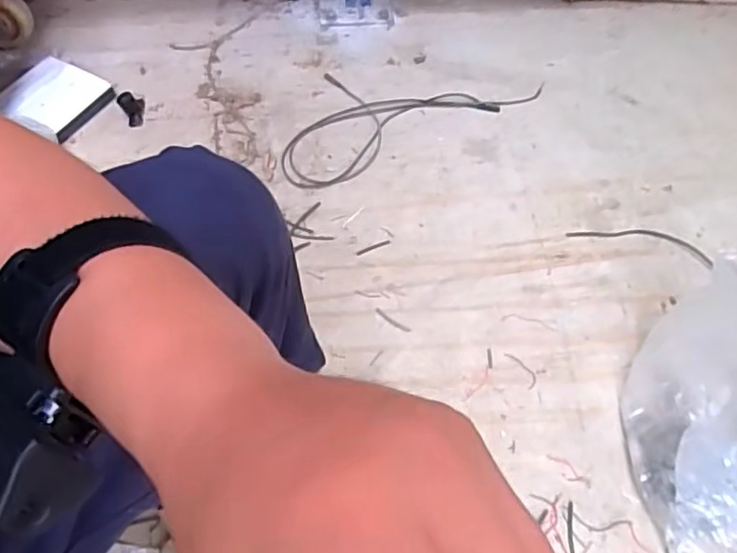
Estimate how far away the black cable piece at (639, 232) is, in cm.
86.9
